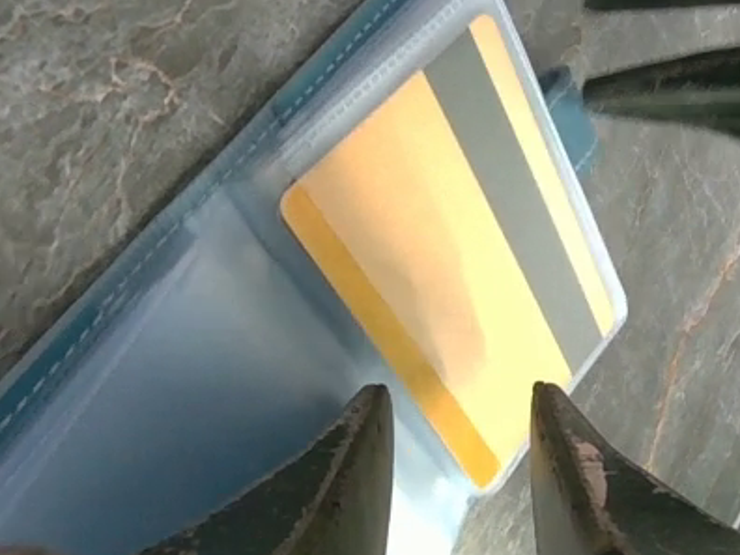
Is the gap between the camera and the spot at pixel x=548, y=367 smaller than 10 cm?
no
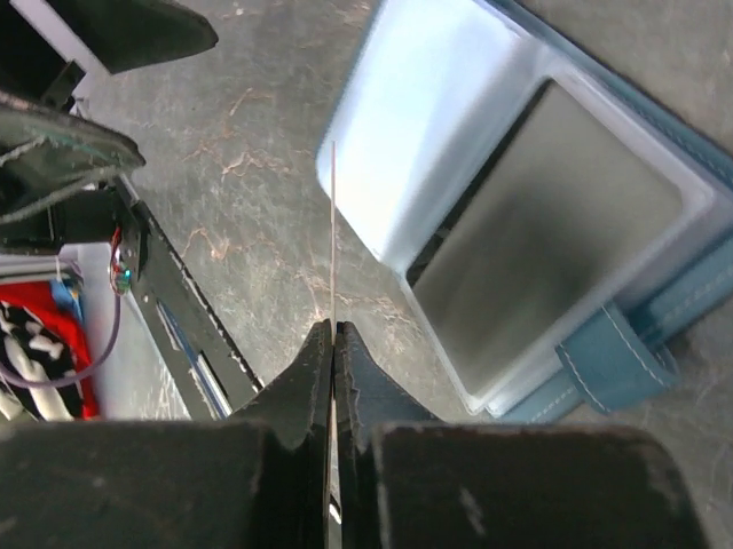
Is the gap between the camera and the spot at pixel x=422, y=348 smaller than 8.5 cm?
no
